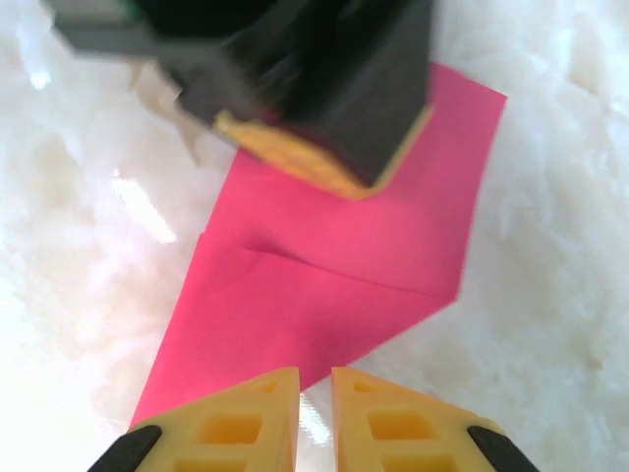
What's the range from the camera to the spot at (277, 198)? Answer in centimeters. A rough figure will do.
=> Approximately 15 centimeters
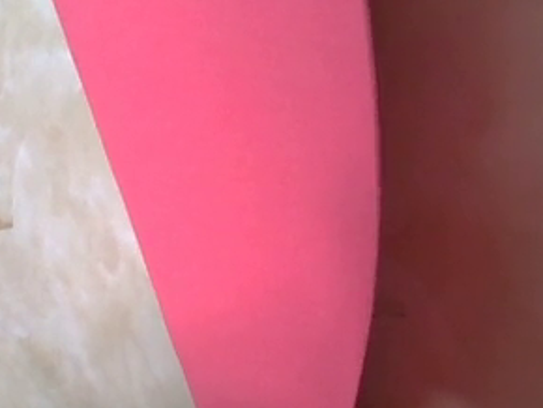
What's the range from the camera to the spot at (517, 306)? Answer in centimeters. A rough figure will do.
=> Approximately 10 centimeters
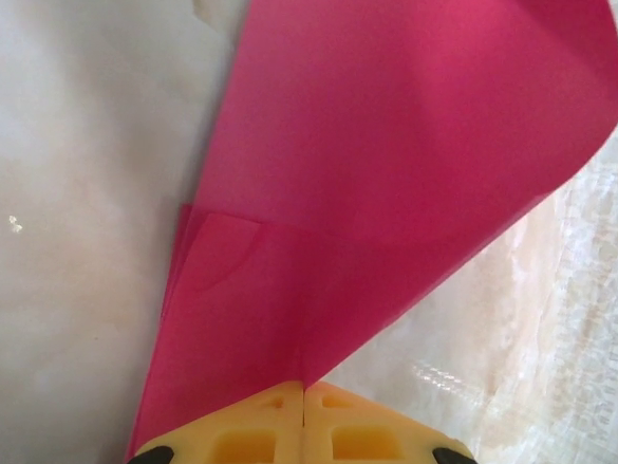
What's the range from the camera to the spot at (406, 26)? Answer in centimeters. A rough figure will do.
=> Approximately 11 centimeters
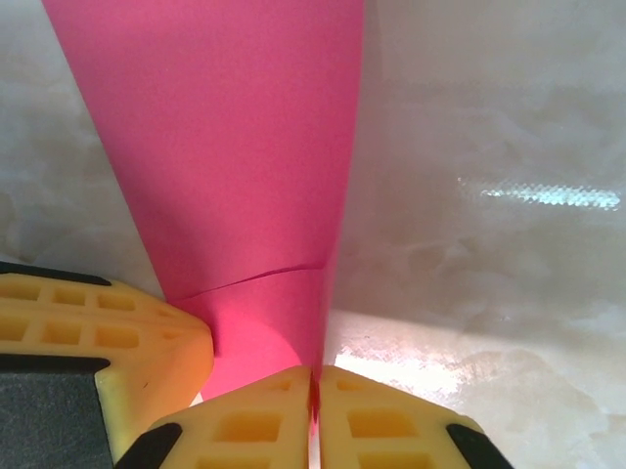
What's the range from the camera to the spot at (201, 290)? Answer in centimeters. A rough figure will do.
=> Approximately 12 centimeters
